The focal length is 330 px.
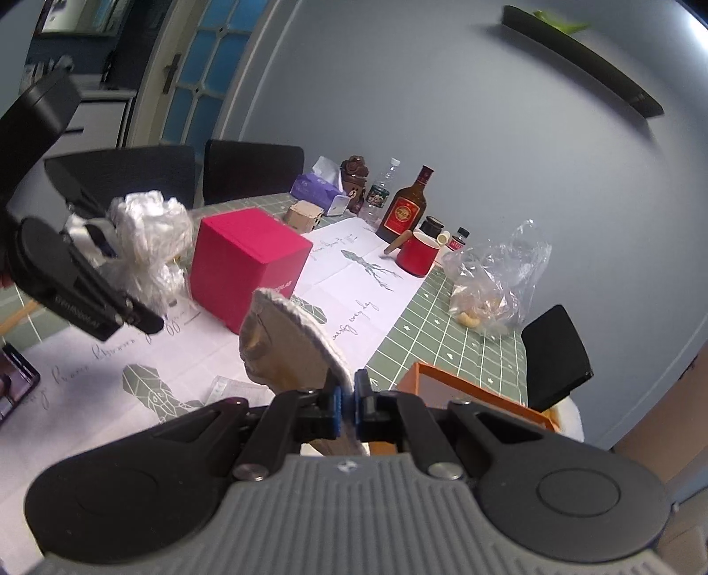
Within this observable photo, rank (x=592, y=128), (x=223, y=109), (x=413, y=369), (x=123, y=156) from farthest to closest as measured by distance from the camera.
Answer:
(x=223, y=109), (x=592, y=128), (x=123, y=156), (x=413, y=369)

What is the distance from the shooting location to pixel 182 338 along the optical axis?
37.0 cm

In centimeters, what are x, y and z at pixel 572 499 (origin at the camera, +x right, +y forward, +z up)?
(3.8, 3.9, -3.4)

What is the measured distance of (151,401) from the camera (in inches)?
11.17

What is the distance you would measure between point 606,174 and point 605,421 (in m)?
1.00

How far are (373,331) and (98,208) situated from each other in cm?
45.2

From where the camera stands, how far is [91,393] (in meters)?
0.25

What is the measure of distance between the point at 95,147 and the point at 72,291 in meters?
1.93

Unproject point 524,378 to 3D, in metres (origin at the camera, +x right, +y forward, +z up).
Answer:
(0.387, 0.646, -0.178)

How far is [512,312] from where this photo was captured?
2.183 ft

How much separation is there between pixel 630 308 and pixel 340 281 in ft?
3.41

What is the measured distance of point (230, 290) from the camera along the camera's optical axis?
0.40m

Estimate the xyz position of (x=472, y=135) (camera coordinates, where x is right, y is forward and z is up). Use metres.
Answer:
(0.390, 0.909, 0.515)

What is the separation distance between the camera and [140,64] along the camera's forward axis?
126.4 cm

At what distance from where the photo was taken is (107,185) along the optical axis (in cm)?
44.9

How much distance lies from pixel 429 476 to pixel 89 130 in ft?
6.73

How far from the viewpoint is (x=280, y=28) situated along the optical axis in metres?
0.99

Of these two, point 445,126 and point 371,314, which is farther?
point 445,126

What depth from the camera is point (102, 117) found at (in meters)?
1.24

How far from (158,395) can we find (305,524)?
12.81 inches

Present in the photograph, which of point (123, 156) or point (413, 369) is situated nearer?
point (413, 369)

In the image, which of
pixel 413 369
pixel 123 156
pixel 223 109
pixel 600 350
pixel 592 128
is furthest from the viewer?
pixel 223 109

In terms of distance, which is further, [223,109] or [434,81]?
[223,109]
